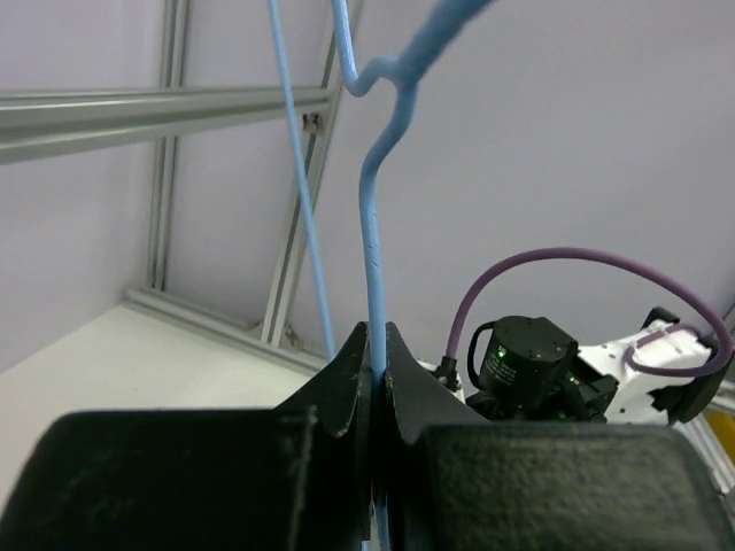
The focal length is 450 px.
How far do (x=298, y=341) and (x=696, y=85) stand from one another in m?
0.76

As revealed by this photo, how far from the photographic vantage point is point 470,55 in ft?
2.13

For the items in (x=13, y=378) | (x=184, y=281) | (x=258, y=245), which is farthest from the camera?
(x=184, y=281)

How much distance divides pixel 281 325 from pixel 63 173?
42.0cm

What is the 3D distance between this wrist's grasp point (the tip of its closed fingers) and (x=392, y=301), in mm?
686

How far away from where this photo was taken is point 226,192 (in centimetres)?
86.2

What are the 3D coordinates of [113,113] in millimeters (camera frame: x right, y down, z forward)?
(-174, -109, 297)

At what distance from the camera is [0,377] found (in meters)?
0.68

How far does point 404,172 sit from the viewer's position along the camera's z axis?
735 millimetres

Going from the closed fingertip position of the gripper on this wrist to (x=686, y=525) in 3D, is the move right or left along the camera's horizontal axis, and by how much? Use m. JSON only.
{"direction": "right", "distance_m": 0.019}

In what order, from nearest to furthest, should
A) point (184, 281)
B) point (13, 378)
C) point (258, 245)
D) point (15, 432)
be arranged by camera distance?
point (15, 432)
point (13, 378)
point (258, 245)
point (184, 281)

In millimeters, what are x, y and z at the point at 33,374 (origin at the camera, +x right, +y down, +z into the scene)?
(-531, 154, 693)

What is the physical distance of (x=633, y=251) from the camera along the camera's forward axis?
700 mm

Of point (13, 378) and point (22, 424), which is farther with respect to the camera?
point (13, 378)

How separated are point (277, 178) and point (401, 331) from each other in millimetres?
365

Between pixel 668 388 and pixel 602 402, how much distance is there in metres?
0.18

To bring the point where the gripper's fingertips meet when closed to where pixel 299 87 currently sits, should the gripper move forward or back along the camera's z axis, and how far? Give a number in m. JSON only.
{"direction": "forward", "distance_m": 0.424}

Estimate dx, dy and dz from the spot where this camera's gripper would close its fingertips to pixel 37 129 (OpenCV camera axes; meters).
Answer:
(-0.191, -0.102, 0.101)

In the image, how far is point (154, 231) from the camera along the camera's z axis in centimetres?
91.0

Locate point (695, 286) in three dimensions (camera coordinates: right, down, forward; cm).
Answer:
(50.7, 1.6, 69.8)

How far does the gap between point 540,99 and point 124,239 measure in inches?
29.91

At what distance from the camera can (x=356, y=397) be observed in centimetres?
8.6

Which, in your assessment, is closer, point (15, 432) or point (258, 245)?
point (15, 432)

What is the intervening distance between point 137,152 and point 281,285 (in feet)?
1.14

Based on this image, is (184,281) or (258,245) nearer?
(258,245)

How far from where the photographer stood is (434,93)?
2.226ft

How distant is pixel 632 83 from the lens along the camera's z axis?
0.61m
